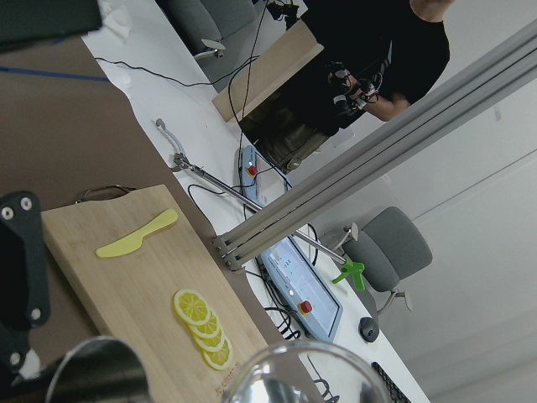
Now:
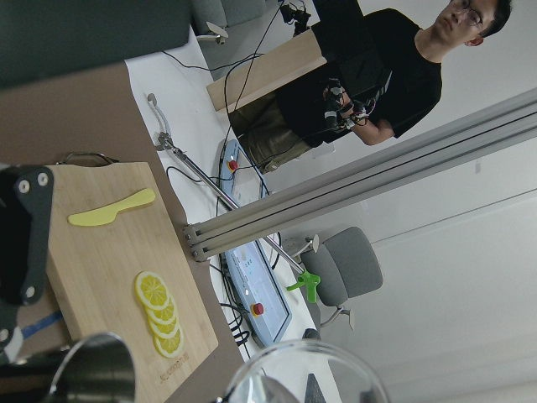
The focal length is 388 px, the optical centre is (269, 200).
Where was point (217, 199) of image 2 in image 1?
[243, 207]
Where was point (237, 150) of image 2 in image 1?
[254, 155]
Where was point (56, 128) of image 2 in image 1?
[70, 169]
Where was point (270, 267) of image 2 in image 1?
[311, 263]
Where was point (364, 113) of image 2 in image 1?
[373, 90]
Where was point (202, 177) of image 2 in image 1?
[224, 188]
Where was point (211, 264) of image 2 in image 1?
[249, 271]
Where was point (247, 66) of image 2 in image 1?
[247, 71]
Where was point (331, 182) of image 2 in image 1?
[347, 164]
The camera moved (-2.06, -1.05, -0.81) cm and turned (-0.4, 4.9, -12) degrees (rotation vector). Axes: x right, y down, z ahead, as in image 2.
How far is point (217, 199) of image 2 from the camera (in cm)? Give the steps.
Same point in image 1: (243, 207)
Lens distortion: small
Without the rotation = (243, 207) rotated by (0.4, -4.9, 12) degrees = (209, 195)
Disparity in x = 209 - 217 = -8 px, too small to triangulate
Depth ~ 105.2 cm
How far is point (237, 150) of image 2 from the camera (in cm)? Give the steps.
Same point in image 1: (254, 155)
Lens distortion: small
Without the rotation = (254, 155) rotated by (0.4, -4.9, 12) degrees = (231, 146)
Disparity in x = 231 - 237 = -6 px, too small to triangulate
Depth ~ 127.2 cm
